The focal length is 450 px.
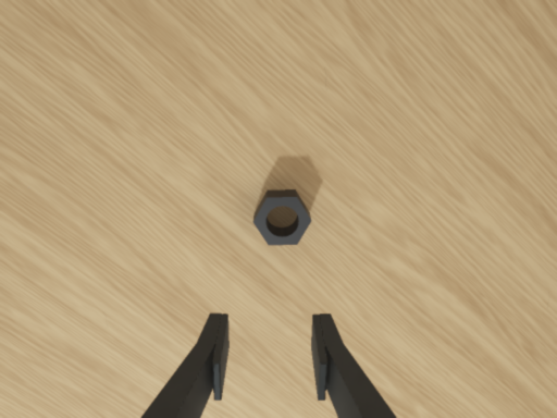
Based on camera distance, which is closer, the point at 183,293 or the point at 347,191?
the point at 347,191

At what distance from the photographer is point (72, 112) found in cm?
27.6

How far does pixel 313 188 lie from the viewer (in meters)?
0.29

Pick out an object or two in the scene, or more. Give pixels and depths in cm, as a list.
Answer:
- nut (286, 232): 29.2 cm

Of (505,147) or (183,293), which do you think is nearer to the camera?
(505,147)

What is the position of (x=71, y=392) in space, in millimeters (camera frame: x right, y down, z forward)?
(-158, 140, 343)

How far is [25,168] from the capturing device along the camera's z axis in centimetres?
28.7

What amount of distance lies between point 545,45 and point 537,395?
0.26 meters

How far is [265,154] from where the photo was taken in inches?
11.27

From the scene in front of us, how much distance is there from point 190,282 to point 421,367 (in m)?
0.18

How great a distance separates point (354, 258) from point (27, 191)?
22.0cm

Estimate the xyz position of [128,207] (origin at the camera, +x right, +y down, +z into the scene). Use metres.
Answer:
(-0.098, -0.001, 0.296)

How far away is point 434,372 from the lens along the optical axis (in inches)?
13.45

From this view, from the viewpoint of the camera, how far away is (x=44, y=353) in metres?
0.33

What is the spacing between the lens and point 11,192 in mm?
292

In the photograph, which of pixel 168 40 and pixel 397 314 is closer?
pixel 168 40

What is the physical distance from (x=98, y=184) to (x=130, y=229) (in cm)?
3.5

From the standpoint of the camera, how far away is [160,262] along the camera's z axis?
309mm
